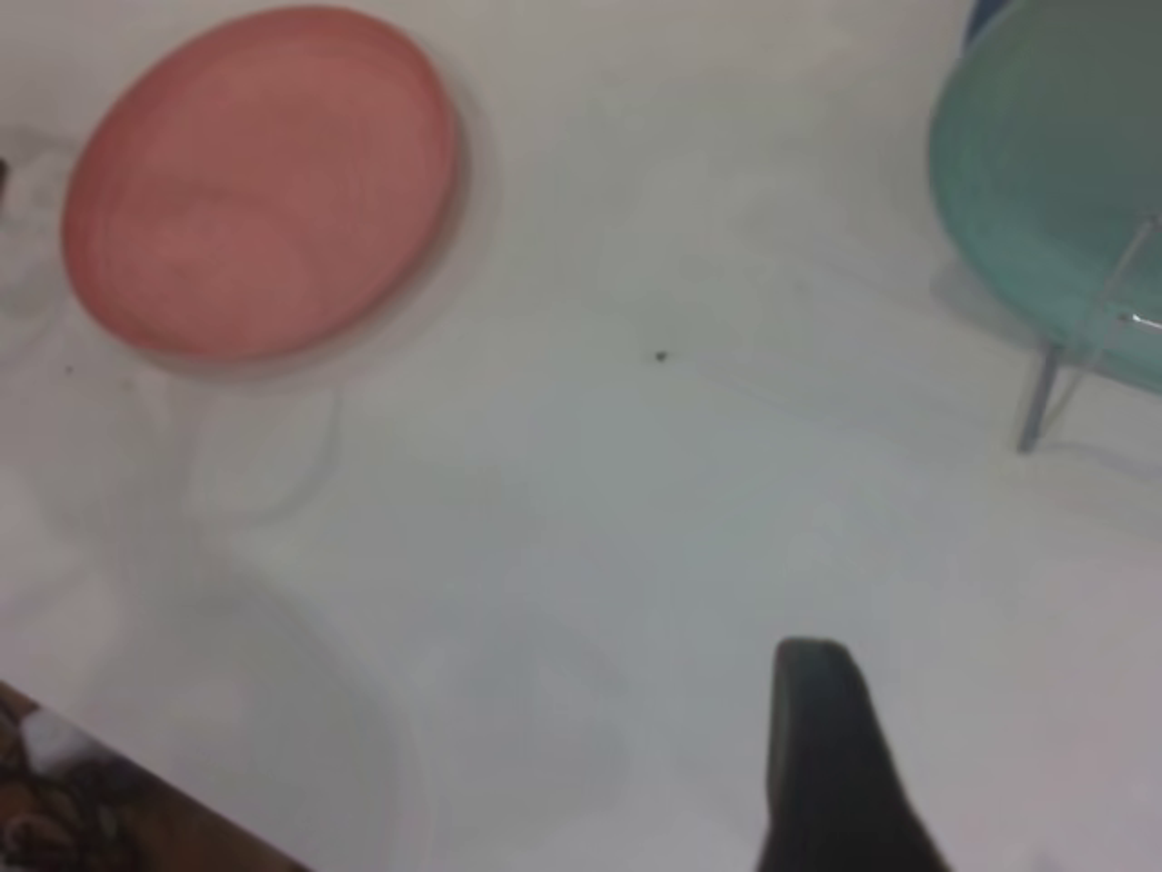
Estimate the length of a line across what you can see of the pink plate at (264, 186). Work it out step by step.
Physical size ≈ 21.0 cm
Edge pixels: (73, 281), (445, 95)
Size in pixels = sqrt((445 - 73)^2 + (281 - 95)^2) = 416 px
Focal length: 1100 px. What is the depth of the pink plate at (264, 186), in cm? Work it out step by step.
Depth = focal length * physical size / size in pixels = 1100 * 21.0 / 416 = 55.5 cm
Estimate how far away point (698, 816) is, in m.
0.396
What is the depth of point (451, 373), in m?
0.504
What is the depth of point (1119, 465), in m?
0.411
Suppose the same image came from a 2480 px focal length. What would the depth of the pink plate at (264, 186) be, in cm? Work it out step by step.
Depth = focal length * physical size / size in pixels = 2480 * 21.0 / 416 = 125.2 cm
